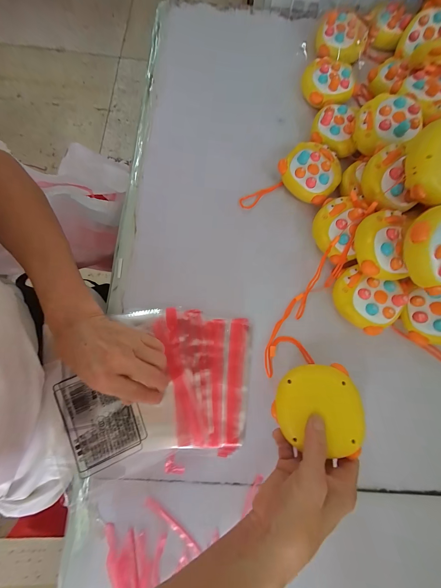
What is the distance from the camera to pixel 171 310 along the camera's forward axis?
282 millimetres

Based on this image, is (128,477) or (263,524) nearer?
(263,524)

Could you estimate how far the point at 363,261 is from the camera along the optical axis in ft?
0.85

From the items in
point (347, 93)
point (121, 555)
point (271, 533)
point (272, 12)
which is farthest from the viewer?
point (272, 12)

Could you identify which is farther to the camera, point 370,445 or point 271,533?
point 370,445

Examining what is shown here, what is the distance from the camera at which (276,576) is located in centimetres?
14.9

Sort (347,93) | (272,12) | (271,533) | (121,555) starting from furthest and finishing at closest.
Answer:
(272,12), (347,93), (121,555), (271,533)

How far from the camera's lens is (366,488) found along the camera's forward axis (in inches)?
10.17

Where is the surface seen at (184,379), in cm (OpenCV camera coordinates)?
(-4.6, 10.8, 27.0)

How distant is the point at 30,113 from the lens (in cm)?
126.0

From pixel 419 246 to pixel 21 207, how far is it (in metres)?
0.43

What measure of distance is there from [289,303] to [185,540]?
305 millimetres

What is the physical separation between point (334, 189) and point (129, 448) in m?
0.44

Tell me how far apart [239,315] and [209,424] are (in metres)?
0.14

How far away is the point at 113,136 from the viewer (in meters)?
1.24

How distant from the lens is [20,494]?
0.24 meters

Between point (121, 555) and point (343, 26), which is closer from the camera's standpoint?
point (121, 555)

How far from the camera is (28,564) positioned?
1.238ft

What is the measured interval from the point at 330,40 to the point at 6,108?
6.129ft

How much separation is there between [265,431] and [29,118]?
6.423 ft

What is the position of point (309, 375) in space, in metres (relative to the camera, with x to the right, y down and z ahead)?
(0.094, 0.086, 0.226)

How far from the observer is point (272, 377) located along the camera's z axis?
0.909ft

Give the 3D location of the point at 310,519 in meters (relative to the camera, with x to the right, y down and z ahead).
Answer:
(0.069, 0.172, 0.163)
